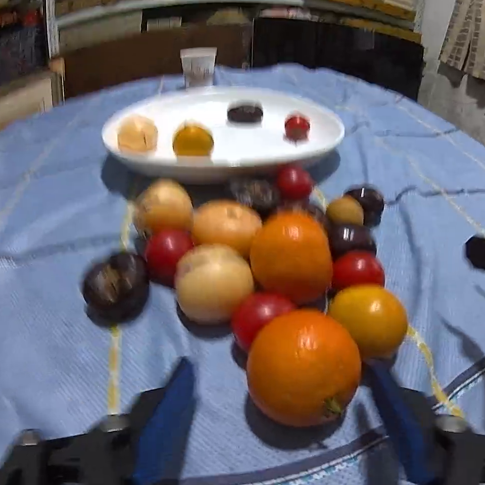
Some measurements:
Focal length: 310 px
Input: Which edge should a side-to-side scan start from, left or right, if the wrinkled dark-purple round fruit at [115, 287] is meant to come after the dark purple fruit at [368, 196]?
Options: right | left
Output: right
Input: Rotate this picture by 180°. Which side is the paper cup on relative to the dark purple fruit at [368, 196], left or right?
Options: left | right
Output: right
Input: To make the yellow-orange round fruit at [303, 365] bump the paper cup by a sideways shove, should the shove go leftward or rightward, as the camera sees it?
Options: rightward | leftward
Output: leftward
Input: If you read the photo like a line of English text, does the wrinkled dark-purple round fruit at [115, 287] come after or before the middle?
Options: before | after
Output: before
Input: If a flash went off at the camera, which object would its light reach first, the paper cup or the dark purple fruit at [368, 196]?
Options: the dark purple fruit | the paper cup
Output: the dark purple fruit
